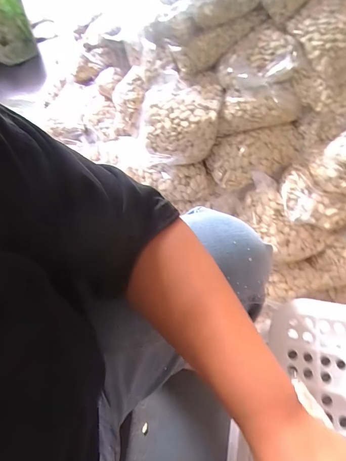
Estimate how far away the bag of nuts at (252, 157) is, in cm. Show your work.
Edge pixels: (207, 169), (301, 141)
Physical size ≈ 20.7 cm
Size in the image = √((301 − 207)² + (169 − 141)²) = 98 px
Focal length ≈ 300 px
Depth = focal length × physical size / size in the image = 300 × 20.7 / 98 = 63.4 cm
